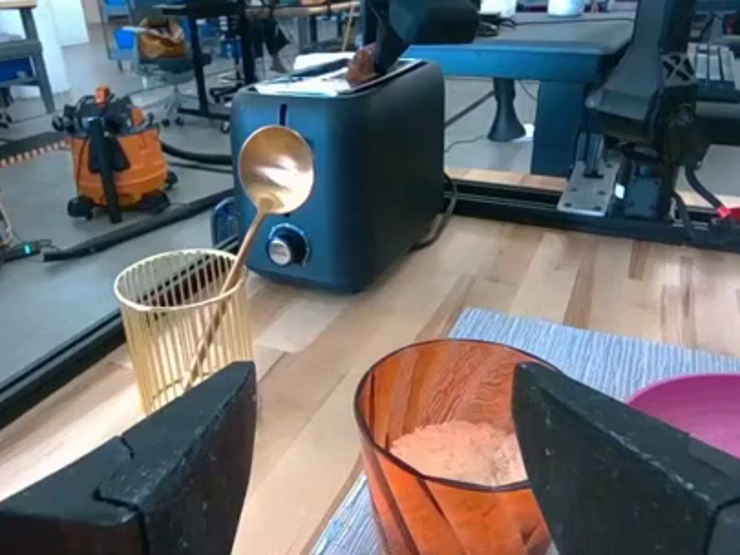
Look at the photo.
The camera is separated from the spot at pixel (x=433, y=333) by 18.9 inches.
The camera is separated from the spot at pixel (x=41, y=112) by 168.1 inches.
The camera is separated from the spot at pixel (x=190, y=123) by 167.8 inches.
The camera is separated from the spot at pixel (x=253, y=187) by 13.9 inches.
